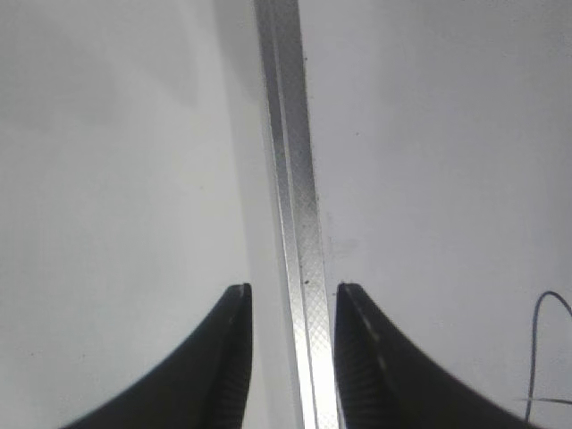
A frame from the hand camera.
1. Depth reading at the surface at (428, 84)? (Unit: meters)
0.198
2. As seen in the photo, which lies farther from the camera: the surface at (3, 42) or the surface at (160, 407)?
surface at (3, 42)
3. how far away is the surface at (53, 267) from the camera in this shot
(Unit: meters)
0.205
